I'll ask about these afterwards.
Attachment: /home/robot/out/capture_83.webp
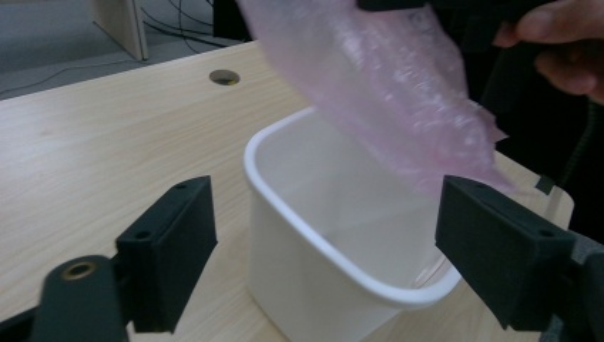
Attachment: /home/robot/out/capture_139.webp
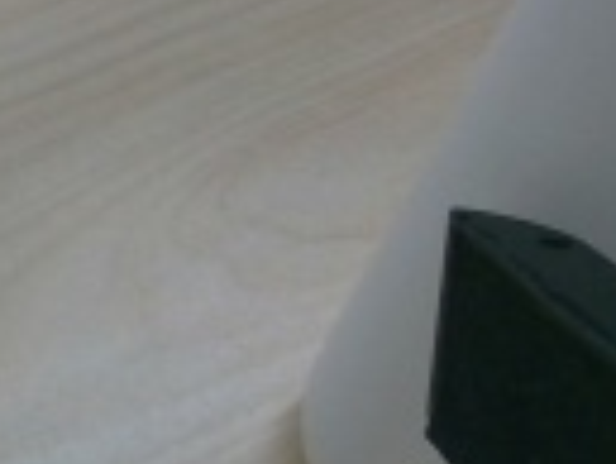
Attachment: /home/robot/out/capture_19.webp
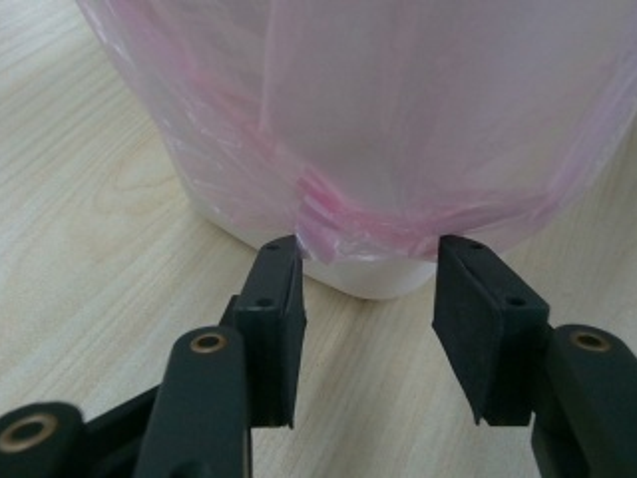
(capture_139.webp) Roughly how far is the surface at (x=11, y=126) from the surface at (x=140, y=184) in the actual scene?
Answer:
About 0.028 meters.
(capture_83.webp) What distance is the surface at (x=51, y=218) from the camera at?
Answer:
About 0.282 meters.
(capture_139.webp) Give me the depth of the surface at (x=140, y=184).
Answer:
About 0.200 meters.
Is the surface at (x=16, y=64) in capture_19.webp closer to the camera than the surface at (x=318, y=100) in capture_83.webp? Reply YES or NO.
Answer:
NO.
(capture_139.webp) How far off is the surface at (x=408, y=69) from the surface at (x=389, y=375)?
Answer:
About 0.108 meters.
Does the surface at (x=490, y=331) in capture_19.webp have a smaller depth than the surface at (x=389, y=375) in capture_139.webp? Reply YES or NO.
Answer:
YES.
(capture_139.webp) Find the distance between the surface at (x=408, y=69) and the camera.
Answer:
About 0.240 meters.
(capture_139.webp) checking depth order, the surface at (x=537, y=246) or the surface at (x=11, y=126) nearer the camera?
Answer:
The surface at (x=537, y=246).
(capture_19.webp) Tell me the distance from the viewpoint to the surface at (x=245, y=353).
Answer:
About 0.075 meters.
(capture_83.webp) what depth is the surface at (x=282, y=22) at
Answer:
About 0.178 meters.
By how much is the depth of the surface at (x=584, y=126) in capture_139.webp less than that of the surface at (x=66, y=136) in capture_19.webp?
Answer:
0.094 meters.
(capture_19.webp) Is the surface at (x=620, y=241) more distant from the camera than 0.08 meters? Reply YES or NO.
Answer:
YES.
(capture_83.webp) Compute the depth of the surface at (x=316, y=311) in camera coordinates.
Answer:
About 0.200 meters.
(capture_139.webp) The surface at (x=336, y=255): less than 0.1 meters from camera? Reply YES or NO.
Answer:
NO.
